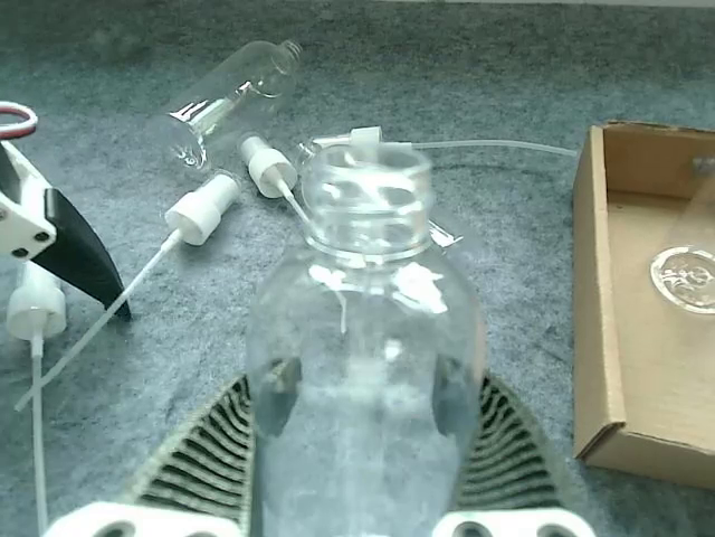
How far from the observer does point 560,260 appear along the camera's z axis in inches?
9.86

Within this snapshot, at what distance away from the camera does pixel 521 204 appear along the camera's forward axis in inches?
10.78

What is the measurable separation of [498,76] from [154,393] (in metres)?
0.287

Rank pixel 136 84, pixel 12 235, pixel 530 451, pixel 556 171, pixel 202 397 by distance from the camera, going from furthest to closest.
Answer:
1. pixel 136 84
2. pixel 556 171
3. pixel 202 397
4. pixel 12 235
5. pixel 530 451

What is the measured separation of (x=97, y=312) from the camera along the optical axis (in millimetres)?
245

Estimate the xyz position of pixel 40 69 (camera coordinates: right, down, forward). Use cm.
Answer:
(-25.1, -15.1, 38.3)

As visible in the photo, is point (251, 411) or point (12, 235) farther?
point (12, 235)

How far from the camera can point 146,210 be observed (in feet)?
0.941

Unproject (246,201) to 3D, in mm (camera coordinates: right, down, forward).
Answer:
(-71, -38, 288)

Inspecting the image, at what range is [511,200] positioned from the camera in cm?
27.6

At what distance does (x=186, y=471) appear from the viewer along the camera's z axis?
93 mm

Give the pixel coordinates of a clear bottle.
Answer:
[363, 358]

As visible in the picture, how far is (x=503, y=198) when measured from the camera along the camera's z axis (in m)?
0.277

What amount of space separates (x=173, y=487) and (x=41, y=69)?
1.344 ft

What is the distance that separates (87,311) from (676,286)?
0.280m

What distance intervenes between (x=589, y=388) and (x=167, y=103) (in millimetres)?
317

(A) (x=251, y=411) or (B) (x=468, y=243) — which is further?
(B) (x=468, y=243)

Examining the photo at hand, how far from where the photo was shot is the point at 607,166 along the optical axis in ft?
0.857

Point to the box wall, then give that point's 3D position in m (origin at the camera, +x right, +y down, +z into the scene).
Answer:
(597,314), at (0.085, 0.017, 0.191)
